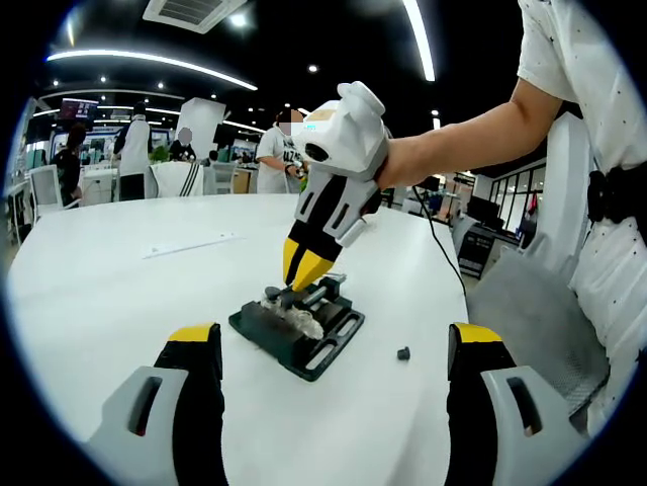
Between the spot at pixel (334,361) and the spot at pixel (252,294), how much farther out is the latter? 9.9 cm
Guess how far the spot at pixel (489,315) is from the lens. 30.2 cm
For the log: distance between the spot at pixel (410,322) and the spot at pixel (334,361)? 16.5 cm
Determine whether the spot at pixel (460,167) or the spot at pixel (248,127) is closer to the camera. the spot at pixel (460,167)
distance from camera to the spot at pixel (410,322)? 32.2 cm
